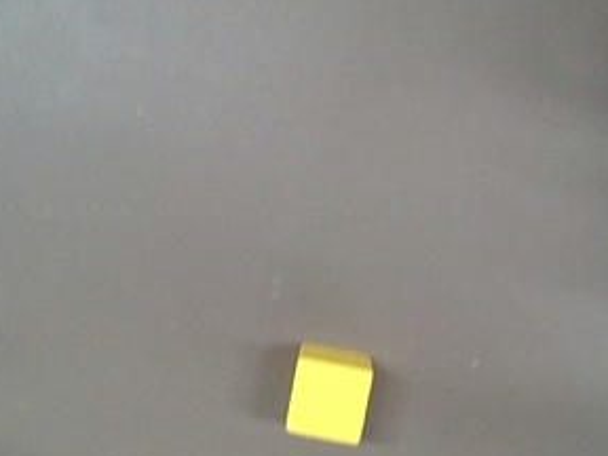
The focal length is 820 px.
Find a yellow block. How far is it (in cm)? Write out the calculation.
Pixel: (330, 395)
Edges: (292, 386), (369, 402)
Apparent span = sqrt((369 - 292)^2 + (402 - 386)^2) = 79 px
Actual span: about 5.0 cm
Distance from the camera = focal length * actual span / apparent span = 820 * 5.0 / 79 = 51.9 cm
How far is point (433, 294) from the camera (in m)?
0.57
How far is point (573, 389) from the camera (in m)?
0.57
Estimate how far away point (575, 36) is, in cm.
55.1
